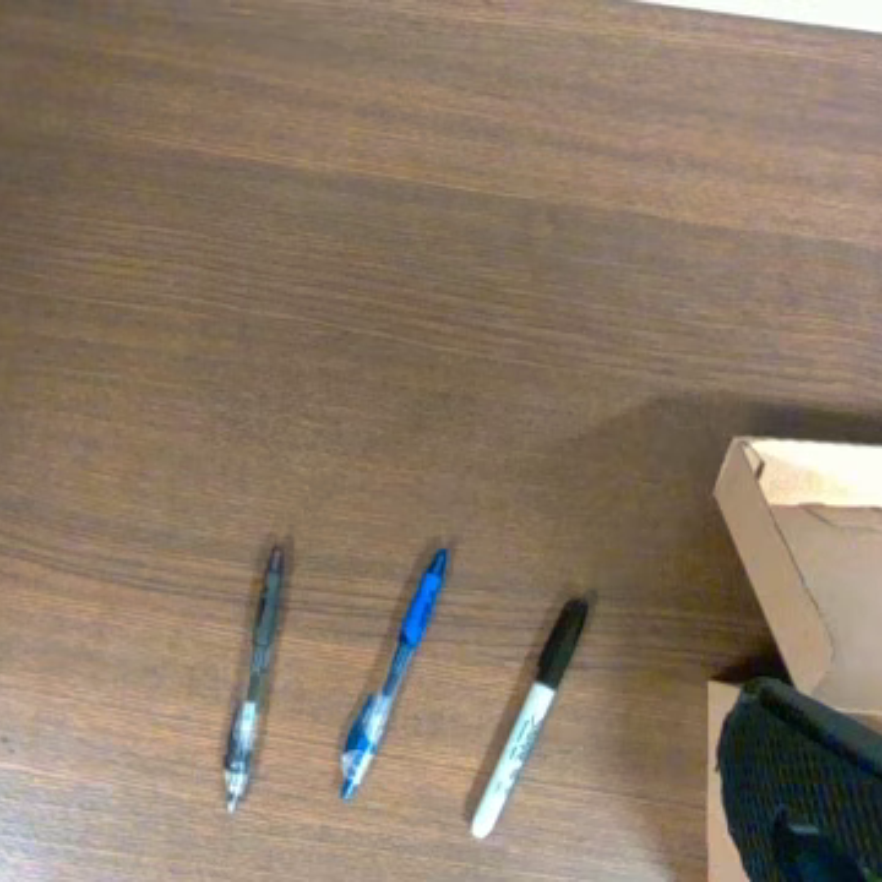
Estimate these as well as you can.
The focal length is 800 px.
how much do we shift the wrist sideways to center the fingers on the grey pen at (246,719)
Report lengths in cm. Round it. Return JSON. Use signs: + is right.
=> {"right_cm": -6}
